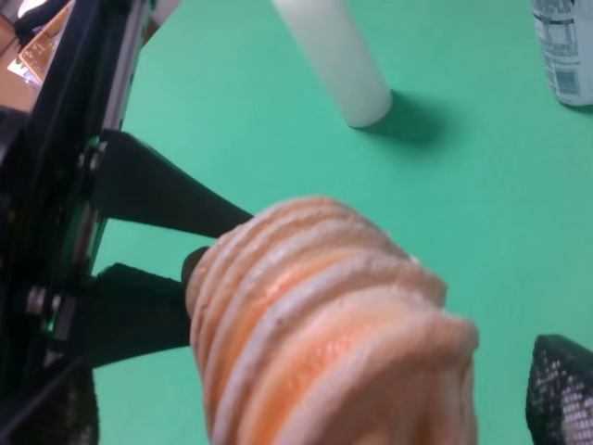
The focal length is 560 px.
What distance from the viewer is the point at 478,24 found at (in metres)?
0.54

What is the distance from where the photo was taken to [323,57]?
46.9 centimetres

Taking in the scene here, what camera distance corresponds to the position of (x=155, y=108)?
0.75m

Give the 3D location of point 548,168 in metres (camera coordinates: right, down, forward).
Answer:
(0.185, -0.042, 0.409)

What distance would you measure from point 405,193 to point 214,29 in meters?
0.47

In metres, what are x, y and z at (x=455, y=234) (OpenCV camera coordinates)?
(0.119, 0.005, 0.413)

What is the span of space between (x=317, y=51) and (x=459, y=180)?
157 mm

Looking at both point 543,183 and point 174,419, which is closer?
point 543,183

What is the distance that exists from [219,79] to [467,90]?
339 mm

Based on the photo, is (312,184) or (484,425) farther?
(312,184)

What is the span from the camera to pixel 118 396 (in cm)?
49.0

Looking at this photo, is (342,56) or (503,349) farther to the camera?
(342,56)

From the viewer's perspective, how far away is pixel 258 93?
0.65 m

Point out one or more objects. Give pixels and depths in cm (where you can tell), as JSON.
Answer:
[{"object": "tall white cylinder", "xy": [338, 60], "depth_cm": 47.2}, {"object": "roll", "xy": [324, 324]}, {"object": "blue-capped bottle", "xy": [565, 56], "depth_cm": 39.5}]

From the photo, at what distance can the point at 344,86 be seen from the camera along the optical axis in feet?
1.61

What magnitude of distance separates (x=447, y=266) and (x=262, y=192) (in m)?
0.21

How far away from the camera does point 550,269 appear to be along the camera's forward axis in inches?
14.33

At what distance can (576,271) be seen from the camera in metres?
0.35
